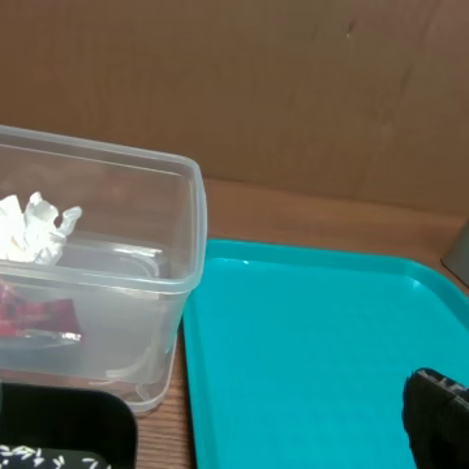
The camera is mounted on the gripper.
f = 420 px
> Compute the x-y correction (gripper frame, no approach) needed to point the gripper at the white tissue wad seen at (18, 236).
left 5.6 in, down 2.8 in
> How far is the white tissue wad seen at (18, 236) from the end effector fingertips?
10.7 in
